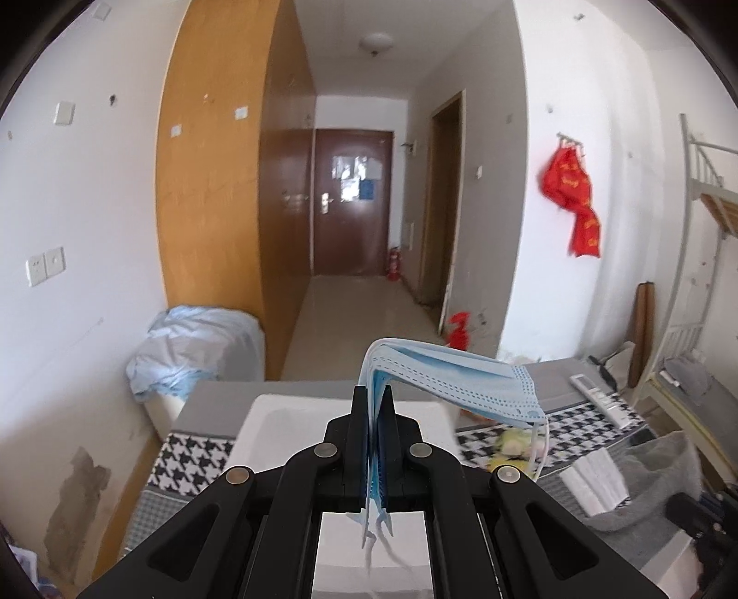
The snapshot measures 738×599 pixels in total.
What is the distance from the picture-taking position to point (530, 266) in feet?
4.302

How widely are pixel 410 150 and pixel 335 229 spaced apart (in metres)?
1.435

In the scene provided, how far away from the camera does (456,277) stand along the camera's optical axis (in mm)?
2064

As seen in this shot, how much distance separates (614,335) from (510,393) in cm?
238.5

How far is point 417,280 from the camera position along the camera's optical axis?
3.055 m

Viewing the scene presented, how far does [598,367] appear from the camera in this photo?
1406 millimetres

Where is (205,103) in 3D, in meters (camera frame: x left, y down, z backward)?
(0.800, -1.047, -0.885)

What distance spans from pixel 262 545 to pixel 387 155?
155.31 inches

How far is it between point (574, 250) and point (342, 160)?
303.1 centimetres

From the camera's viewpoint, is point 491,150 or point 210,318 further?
point 491,150

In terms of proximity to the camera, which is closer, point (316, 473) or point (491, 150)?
point (316, 473)

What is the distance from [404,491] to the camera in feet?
0.212

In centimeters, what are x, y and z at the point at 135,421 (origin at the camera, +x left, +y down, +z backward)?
(107.7, 46.1, -90.6)

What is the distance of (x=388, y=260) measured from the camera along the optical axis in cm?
380.2

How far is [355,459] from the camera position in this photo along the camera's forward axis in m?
0.076

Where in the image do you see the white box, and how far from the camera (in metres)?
[286, 415], 0.246 metres

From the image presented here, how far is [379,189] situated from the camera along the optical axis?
3.477 meters

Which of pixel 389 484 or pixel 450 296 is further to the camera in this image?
pixel 450 296
